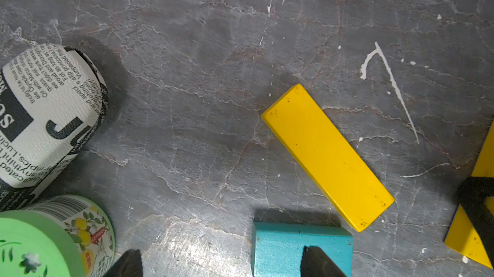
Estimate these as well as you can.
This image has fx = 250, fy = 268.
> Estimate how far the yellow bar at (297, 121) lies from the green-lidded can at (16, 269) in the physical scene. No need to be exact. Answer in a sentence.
Measured point to point, the green-lidded can at (16, 269) and the yellow bar at (297, 121) are 164 mm apart.
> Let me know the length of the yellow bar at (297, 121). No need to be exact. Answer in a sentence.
From one end to the other, the yellow bar at (297, 121) is roughly 92 mm.
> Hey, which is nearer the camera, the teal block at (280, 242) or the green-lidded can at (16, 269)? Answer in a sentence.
Measured from the camera, the closer of the teal block at (280, 242) and the green-lidded can at (16, 269) is the green-lidded can.
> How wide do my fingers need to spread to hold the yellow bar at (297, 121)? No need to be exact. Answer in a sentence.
Side to side, the width of the yellow bar at (297, 121) is about 31 mm.
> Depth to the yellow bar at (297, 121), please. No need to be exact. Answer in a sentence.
Relative to the camera, the yellow bar at (297, 121) sits at a depth of 155 mm.
